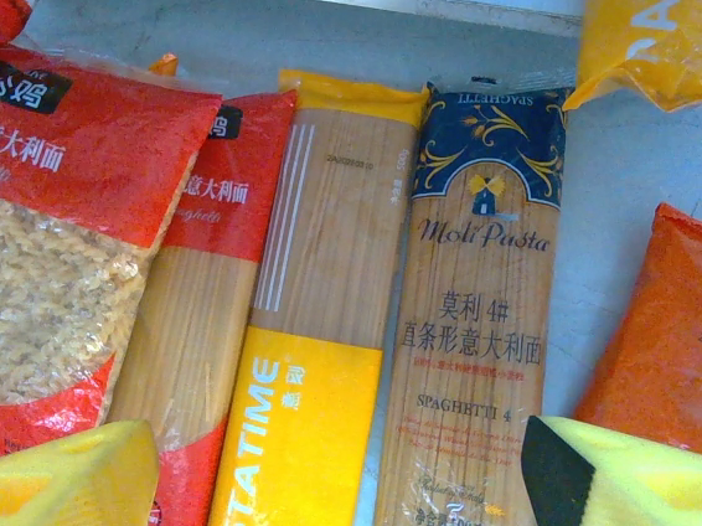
Does the yellow pack at (x=657, y=29) appear on the right-hand side relative to the gripper? (yes/no) Yes
Measured only along the gripper's pointing direction, how far away from the fingertips is the yellow pack at (x=657, y=29)? 13.7 cm
How far in front of the end effector tip, along its axis, is the orange bag at (x=664, y=378)? 11.1 cm
Could you tell me how far to the left or right the orange bag at (x=664, y=378) is from the fingers? 15.3 cm right
